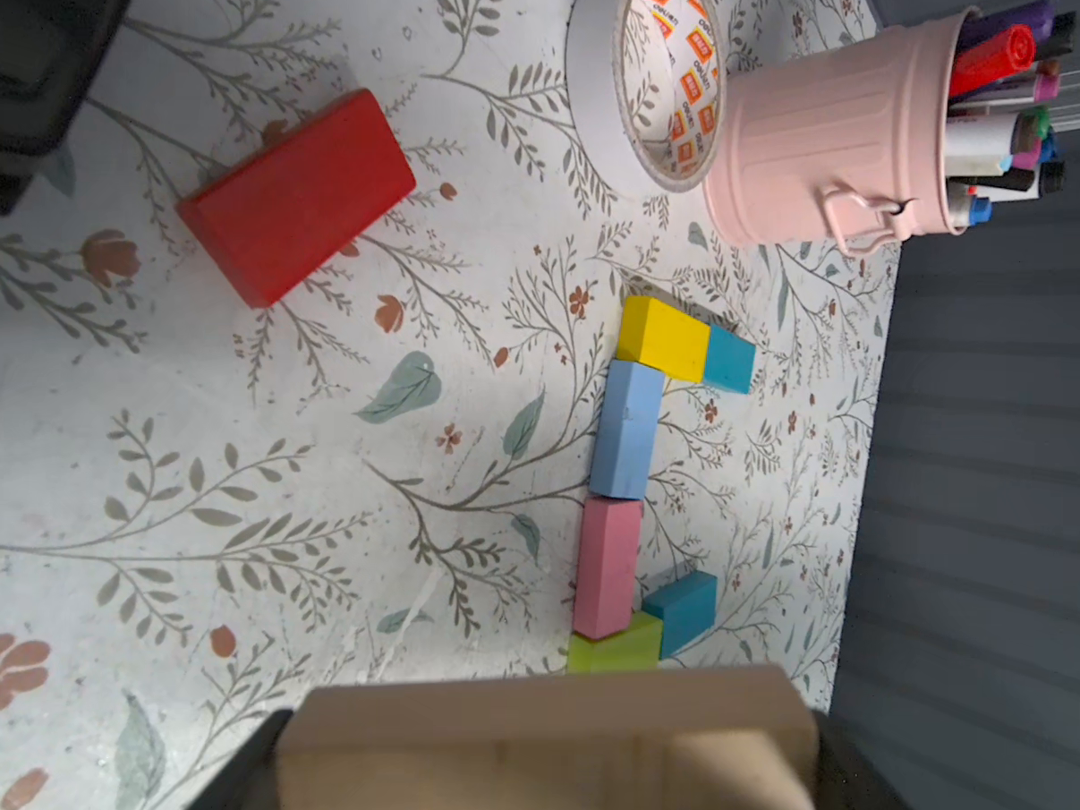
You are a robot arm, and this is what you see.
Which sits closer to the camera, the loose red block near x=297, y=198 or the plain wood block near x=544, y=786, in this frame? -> The plain wood block.
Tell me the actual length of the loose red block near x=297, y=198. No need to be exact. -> Approximately 61 mm.
